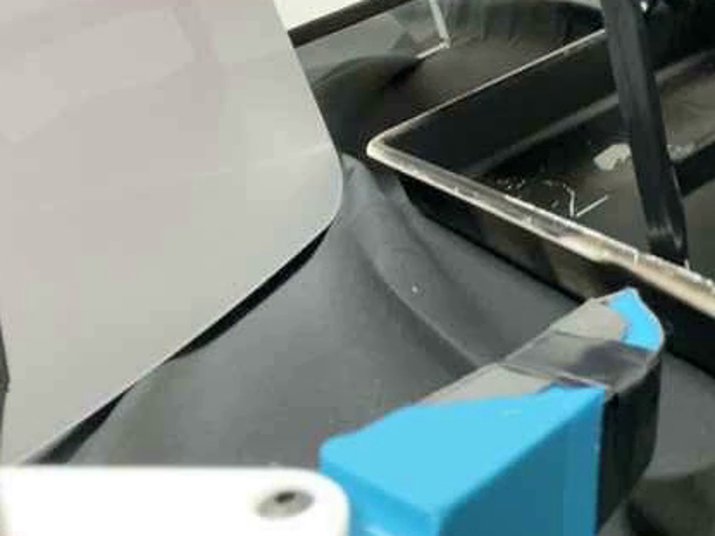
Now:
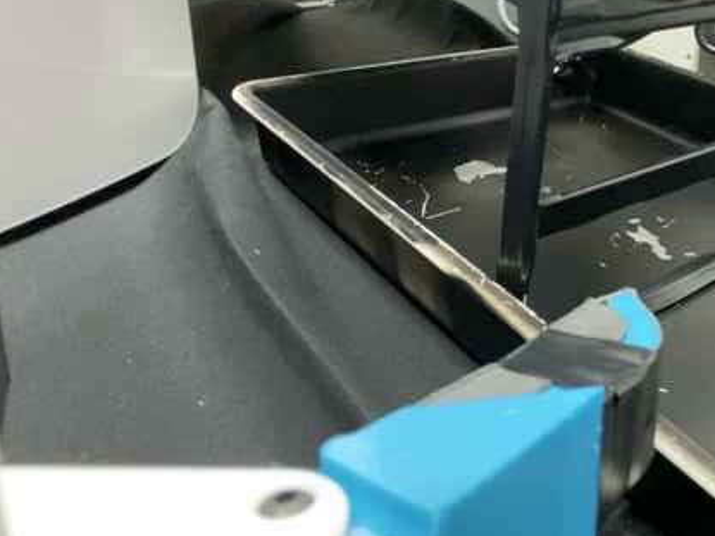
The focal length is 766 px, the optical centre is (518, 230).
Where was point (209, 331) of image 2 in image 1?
[391, 376]
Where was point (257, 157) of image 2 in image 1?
[405, 204]
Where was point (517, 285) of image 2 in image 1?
[674, 253]
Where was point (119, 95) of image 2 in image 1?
[269, 181]
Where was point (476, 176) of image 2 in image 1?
[618, 160]
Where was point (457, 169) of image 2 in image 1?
[597, 159]
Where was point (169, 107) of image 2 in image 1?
[314, 181]
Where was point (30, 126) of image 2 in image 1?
[201, 230]
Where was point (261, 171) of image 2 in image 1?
[410, 216]
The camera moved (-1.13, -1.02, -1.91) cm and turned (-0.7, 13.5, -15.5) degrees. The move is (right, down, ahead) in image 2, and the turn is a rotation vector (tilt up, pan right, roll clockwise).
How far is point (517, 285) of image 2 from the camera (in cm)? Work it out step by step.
Same point in image 1: (674, 253)
Lens distortion: small
Without the rotation = (674, 253) rotated by (0.7, -13.5, 15.5) degrees = (483, 259)
Shift in x = 483 - 517 = -34 px
Pixels from centre = 483 - 518 = -35 px
Depth = (focal length × move right - pixels from centre × move ahead) / shift = (766 × (-1.13) - (-35) × (-1.91)) / (-34) = (-865.58 - 66.85) / (-34) = -932.43 / (-34) = 27.4 cm
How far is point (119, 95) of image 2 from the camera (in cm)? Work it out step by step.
Same point in image 1: (269, 181)
Lens distortion: too large to triangulate
Depth by eye ≈ 36.7 cm
